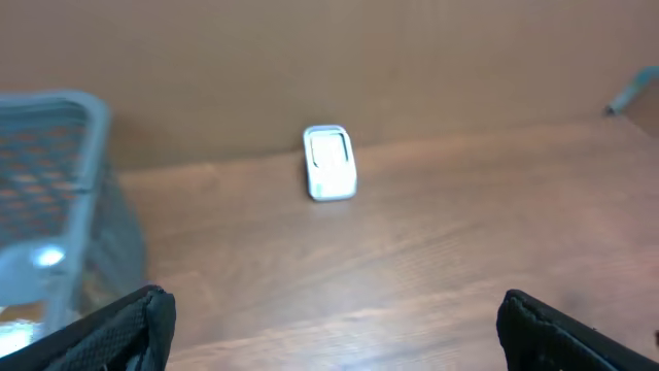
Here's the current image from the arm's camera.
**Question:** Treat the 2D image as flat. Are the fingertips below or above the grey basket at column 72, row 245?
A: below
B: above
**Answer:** A

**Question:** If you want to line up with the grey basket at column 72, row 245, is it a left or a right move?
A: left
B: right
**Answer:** A

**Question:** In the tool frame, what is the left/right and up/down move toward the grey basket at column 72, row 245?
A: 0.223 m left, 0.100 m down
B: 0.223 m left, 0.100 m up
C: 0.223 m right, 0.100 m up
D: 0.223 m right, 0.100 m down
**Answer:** A

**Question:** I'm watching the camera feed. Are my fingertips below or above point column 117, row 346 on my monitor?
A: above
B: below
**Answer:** A

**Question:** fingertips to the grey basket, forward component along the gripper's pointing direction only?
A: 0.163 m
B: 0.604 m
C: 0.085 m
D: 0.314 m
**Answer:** A

